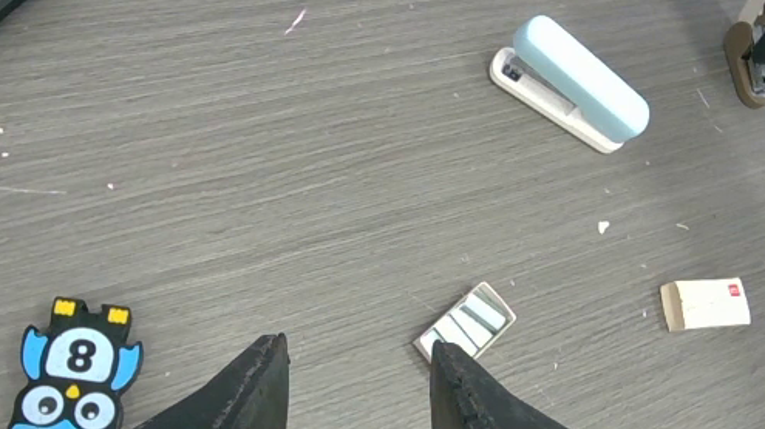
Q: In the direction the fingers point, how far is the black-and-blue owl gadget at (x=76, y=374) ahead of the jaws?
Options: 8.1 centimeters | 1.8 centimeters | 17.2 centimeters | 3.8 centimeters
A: 8.1 centimeters
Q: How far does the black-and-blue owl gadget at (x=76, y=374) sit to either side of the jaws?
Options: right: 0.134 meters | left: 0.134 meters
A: left: 0.134 meters
